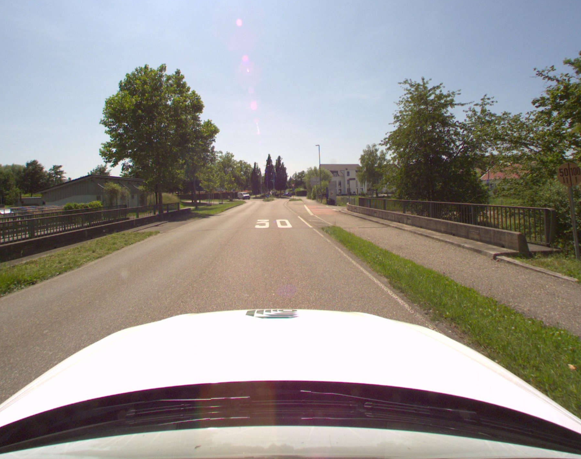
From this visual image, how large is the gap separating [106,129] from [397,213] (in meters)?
24.3

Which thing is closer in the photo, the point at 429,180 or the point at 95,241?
the point at 95,241

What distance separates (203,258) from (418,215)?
34.3 feet

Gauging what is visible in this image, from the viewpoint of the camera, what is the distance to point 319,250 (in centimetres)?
826

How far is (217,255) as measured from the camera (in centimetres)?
759

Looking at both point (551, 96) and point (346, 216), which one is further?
point (346, 216)

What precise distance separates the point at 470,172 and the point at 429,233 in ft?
40.3

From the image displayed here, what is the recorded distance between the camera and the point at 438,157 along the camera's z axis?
63.9 feet

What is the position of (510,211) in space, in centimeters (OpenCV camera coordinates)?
(586, -53, 890)

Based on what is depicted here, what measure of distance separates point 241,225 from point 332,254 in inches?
287

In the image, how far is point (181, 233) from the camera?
1227cm

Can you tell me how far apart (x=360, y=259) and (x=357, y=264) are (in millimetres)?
493

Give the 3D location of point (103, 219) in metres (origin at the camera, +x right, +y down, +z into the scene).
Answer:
(-8.54, -0.42, 13.69)

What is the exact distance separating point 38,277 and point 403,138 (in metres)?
19.0

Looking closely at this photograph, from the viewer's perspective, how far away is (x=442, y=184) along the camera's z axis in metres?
22.8

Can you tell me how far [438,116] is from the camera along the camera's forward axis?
60.0 feet

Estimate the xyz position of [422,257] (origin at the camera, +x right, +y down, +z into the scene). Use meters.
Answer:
(3.04, 0.62, 7.71)

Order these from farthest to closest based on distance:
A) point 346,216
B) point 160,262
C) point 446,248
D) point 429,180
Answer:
point 429,180
point 346,216
point 446,248
point 160,262

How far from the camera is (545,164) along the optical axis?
9.92m

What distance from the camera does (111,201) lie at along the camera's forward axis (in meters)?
31.2

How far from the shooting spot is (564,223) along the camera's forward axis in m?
9.00

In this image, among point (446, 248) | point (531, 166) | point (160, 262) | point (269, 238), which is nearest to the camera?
point (160, 262)
